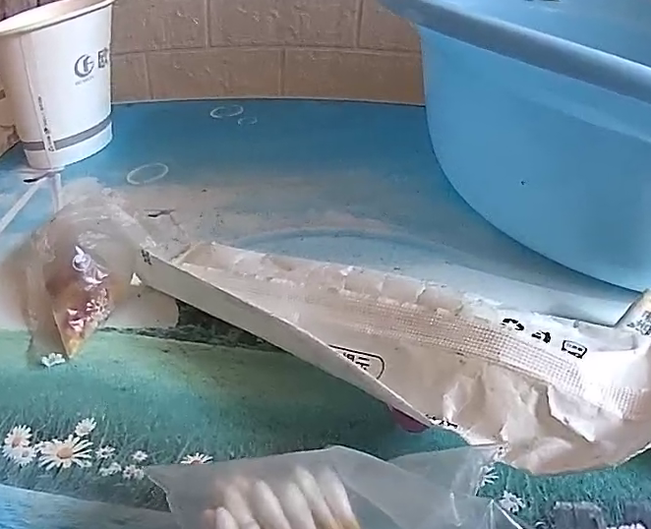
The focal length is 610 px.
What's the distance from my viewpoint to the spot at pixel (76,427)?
16.5 centimeters
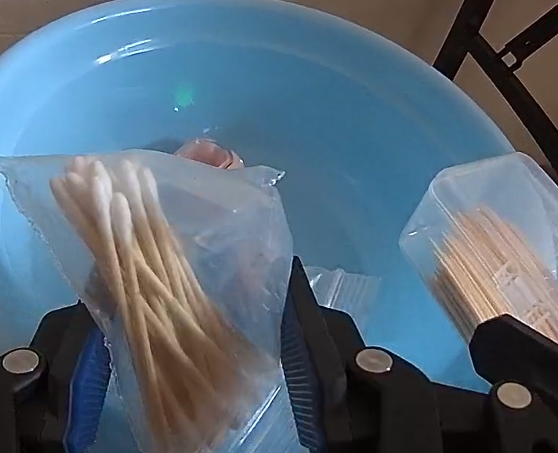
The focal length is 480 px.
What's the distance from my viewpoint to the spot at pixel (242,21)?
25.4 centimeters
